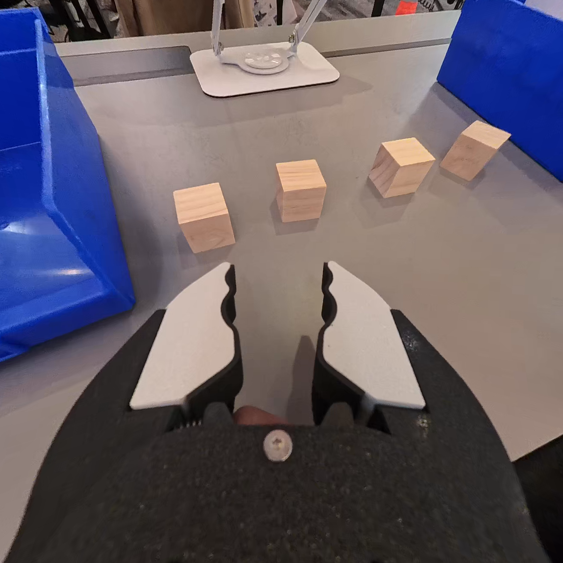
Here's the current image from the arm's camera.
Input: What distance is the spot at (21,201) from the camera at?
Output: 23.6 cm
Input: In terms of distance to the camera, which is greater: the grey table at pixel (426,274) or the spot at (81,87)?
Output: The spot at (81,87)
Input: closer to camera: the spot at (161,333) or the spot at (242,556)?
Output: The spot at (242,556)
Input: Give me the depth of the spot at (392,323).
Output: 8.5 cm
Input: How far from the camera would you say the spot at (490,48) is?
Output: 30.5 cm
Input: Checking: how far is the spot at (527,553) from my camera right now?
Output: 3.9 cm
